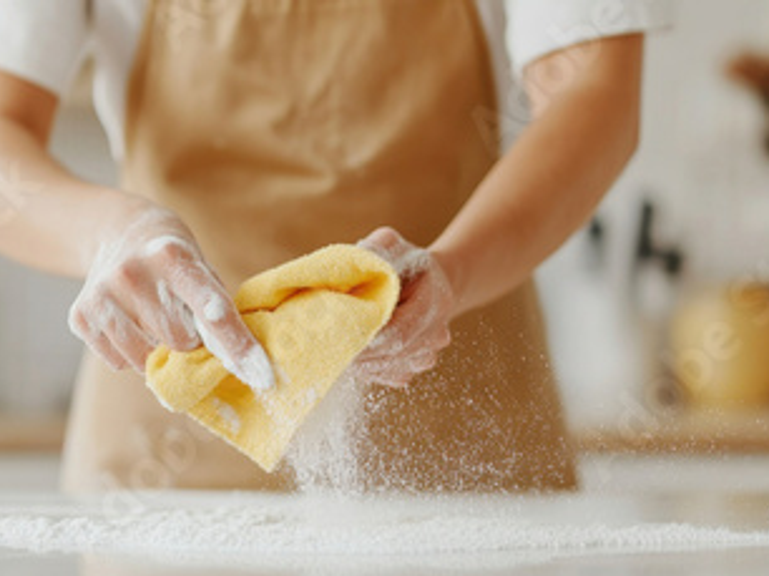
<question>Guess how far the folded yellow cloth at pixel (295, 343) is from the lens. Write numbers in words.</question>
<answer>One hundred forty-seven centimetres</answer>
